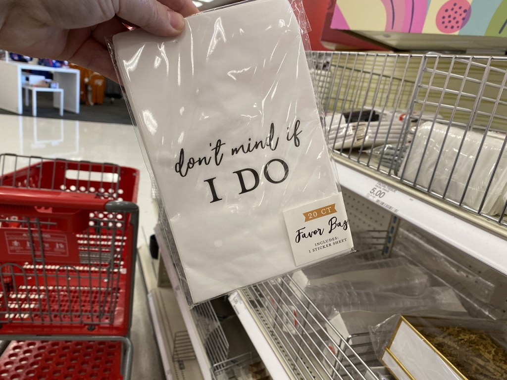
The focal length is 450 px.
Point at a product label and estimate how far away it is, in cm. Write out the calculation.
Location: (318, 229)
Opposite edges: (292, 250), (344, 209)
Size in pixels = sqrt((344 - 292)^2 + (250 - 209)^2) = 66 px
Actual size: about 4.7 cm
Distance from the camera = focal length * actual size / size in pixels = 450 * 4.7 / 66 = 32.0 cm
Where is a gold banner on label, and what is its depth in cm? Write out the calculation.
Location: (320, 212)
Opposite edges: (304, 217), (335, 207)
Size in pixels = sqrt((335 - 304)^2 + (217 - 207)^2) = 33 px
Actual size: about 2.3 cm
Distance from the camera = focal length * actual size / size in pixels = 450 * 2.3 / 33 = 31.4 cm
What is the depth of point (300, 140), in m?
0.314
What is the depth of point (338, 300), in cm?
47.3
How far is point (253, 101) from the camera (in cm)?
30.6
